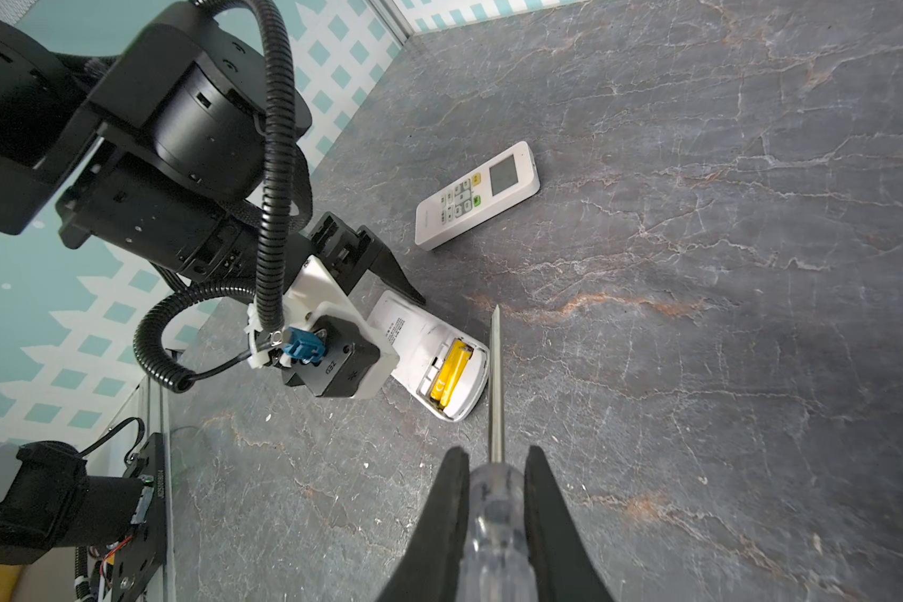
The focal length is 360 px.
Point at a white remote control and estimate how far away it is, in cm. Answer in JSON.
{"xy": [493, 187], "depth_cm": 31.8}
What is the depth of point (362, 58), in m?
0.719
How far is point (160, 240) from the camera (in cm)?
19.4
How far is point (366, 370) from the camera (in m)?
0.198
